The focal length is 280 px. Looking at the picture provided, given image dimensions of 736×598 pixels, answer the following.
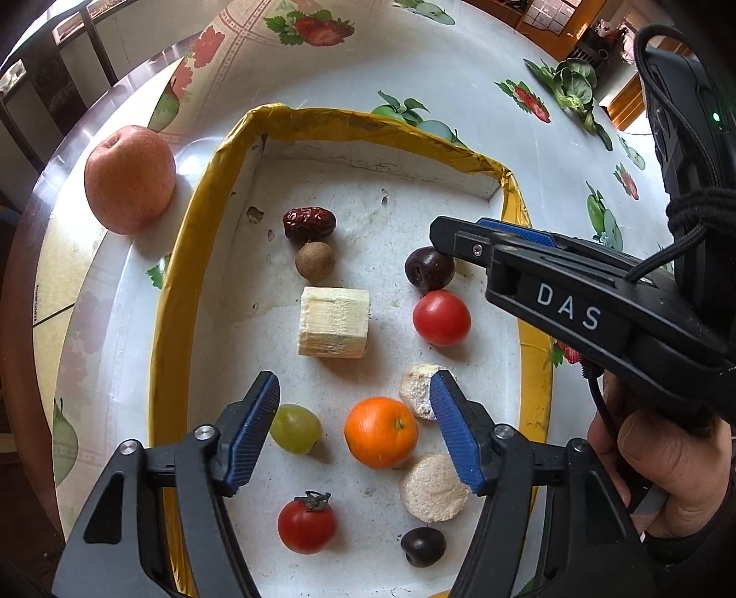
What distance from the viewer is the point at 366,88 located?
19.3cm

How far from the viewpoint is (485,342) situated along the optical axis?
16.4cm

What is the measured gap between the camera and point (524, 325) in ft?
0.495

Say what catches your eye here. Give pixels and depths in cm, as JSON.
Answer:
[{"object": "red date", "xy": [308, 223], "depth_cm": 14.6}, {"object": "green grape", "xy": [295, 428], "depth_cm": 12.0}, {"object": "large apple", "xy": [129, 178], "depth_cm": 11.4}, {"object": "orange", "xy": [381, 432], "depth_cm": 11.6}, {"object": "pale cube", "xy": [334, 322], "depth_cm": 12.3}, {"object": "brown longan", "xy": [314, 261], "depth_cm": 14.2}]

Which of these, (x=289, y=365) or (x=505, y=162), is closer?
(x=289, y=365)

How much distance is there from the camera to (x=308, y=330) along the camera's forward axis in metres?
0.120

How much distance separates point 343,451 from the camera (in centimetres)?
13.5

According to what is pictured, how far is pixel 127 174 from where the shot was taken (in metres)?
0.112

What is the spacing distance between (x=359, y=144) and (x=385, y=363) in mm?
139

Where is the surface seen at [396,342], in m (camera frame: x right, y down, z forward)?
(0.024, 0.023, 0.156)

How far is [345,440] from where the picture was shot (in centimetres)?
13.7

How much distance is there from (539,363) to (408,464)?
93 mm

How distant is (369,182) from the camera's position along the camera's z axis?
0.593 ft

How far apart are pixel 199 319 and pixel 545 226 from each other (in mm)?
271

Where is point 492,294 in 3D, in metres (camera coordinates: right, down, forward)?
(0.044, -0.002, 0.082)

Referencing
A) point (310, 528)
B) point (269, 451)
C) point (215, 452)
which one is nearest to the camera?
point (215, 452)

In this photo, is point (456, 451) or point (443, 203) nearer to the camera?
point (456, 451)

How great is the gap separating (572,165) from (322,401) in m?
0.351
